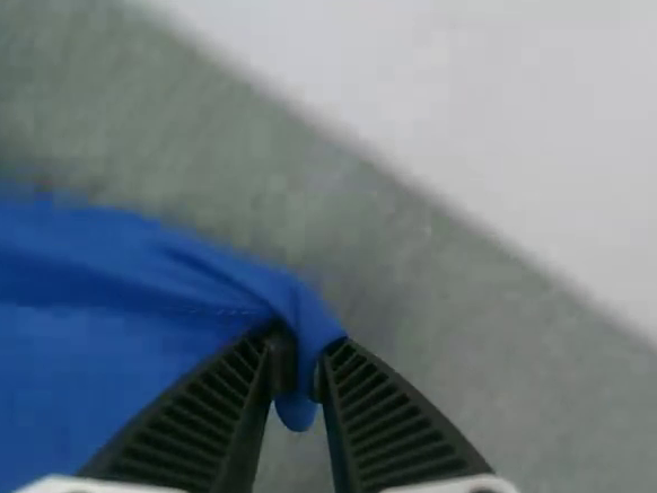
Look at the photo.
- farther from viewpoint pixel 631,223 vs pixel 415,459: Pixel 631,223.
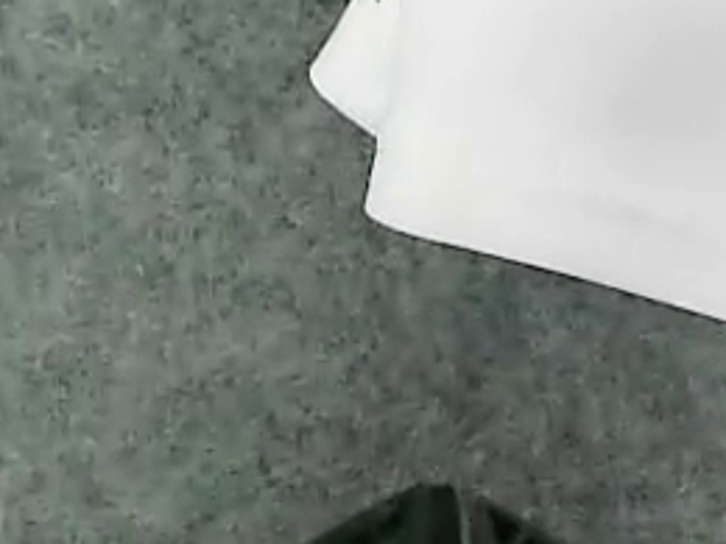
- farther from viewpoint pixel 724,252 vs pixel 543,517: Pixel 543,517.
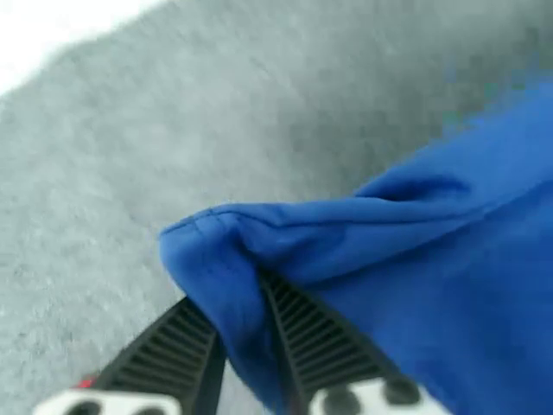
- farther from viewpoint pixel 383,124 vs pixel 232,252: Pixel 383,124.
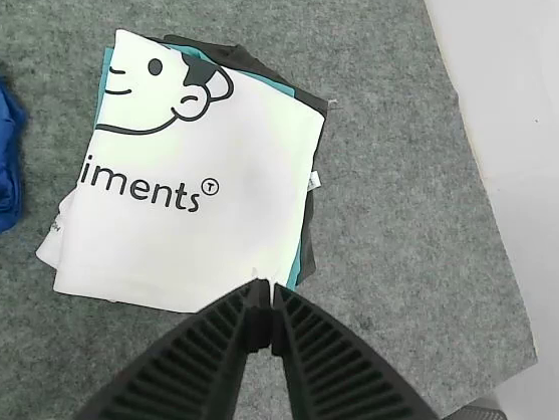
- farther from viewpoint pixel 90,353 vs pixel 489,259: Pixel 489,259.
